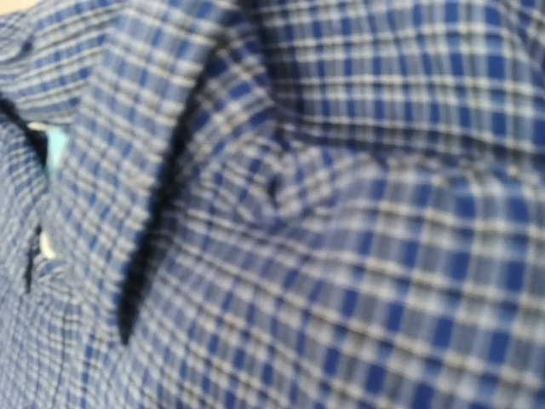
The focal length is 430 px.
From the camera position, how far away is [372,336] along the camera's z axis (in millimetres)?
61

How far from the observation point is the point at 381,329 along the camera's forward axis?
61mm

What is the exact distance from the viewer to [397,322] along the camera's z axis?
0.060 m

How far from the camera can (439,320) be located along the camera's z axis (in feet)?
0.191

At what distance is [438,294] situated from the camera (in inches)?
2.36

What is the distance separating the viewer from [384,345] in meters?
0.060

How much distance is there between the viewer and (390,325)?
6.0 centimetres

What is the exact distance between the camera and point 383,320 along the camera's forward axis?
0.200 ft

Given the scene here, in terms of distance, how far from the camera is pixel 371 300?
63 millimetres
